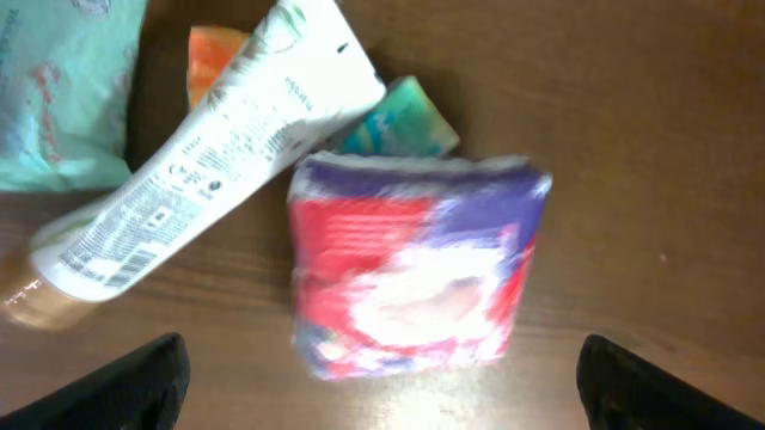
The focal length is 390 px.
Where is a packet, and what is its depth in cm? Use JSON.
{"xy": [415, 226], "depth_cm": 18.1}
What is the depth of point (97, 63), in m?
0.183
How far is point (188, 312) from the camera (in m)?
0.243
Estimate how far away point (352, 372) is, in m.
0.215
